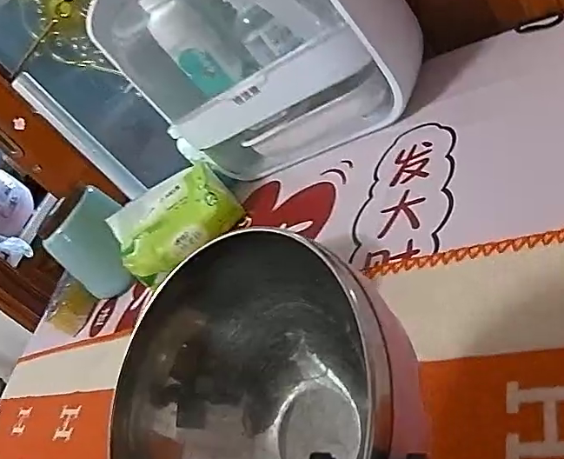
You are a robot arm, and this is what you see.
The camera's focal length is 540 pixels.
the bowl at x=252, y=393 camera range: 19 cm
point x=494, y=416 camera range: 23 cm
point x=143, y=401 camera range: 19 cm
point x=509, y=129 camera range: 38 cm
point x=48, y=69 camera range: 78 cm
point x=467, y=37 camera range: 54 cm
